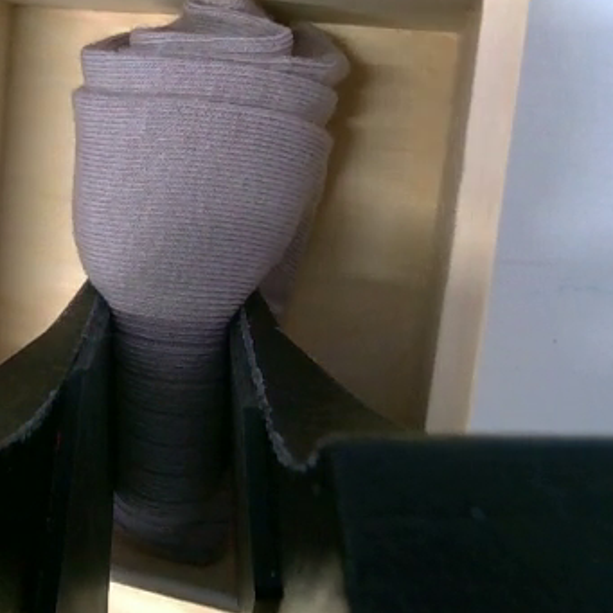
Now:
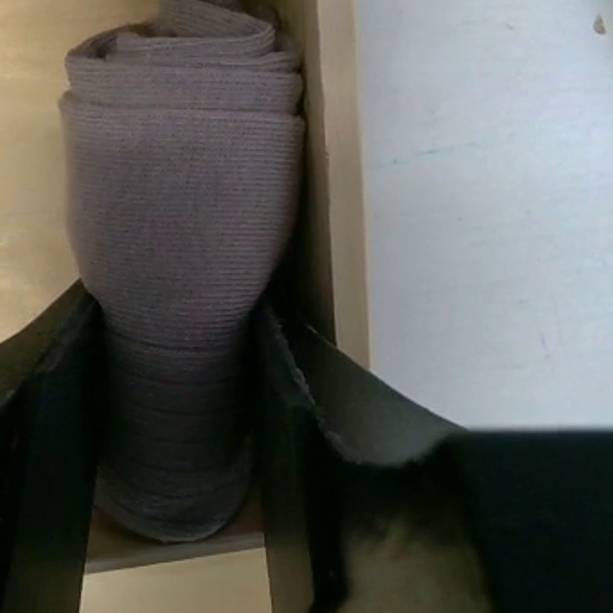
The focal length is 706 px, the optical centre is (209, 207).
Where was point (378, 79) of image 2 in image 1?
[573, 176]
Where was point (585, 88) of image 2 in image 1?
out of view
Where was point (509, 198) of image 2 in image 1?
out of view
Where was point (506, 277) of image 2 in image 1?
out of view
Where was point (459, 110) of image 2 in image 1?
out of view
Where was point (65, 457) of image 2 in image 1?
on the gripper
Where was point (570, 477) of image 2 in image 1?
on the gripper
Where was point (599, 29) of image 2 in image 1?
out of view
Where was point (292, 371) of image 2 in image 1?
on the gripper
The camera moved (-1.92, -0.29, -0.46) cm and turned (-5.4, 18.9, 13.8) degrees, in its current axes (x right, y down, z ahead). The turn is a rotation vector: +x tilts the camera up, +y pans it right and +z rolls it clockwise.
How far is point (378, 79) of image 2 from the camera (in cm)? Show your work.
In image 1: (573, 176)
Lens distortion: small
Without the rotation = (573, 176) rotated by (5.4, -18.9, -13.8) degrees = (294, 63)
Disparity in x = 294 − 378 = -84 px
Pixels from centre = 294 − 209 = 85 px
Depth = (focal length × move right − pixels from centre × move ahead) / disparity = (706 × (-1.92) − 85 × (-0.46)) / (-84) = (-1355.52 − (-39.1)) / (-84) = -1316.42 / (-84) = 15.7 cm
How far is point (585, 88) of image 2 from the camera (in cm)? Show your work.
In image 1: out of view, so can't triangulate
Depth by eye ≈ 16.7 cm
